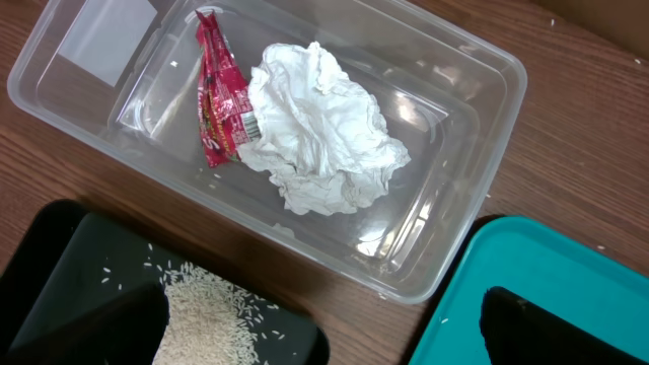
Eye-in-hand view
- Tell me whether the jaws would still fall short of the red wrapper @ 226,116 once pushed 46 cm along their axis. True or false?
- False.
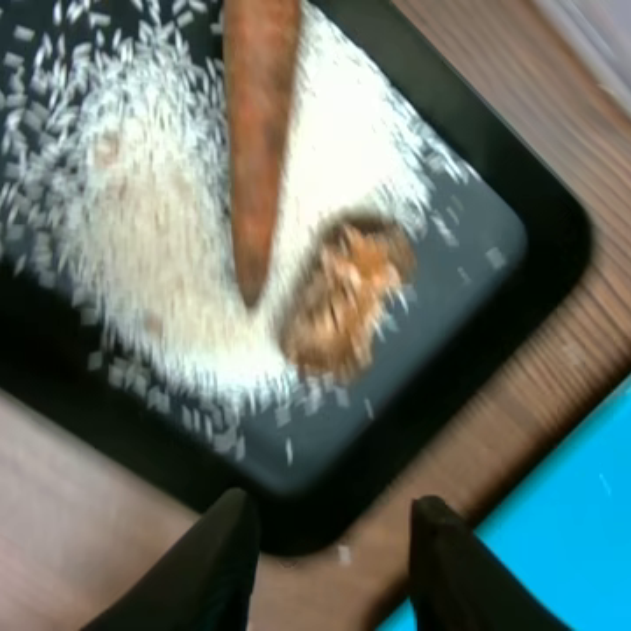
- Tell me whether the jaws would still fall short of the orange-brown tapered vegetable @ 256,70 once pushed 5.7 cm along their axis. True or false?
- True.
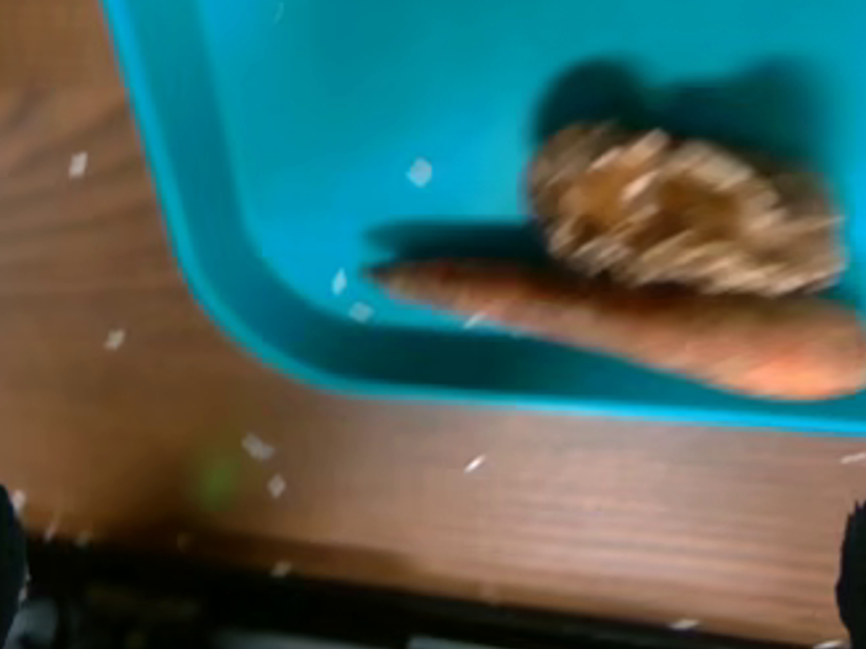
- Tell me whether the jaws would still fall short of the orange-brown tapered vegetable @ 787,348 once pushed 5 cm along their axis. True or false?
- True.
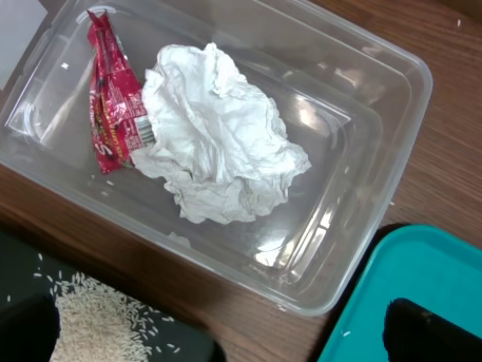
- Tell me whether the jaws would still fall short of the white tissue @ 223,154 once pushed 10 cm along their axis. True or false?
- True.
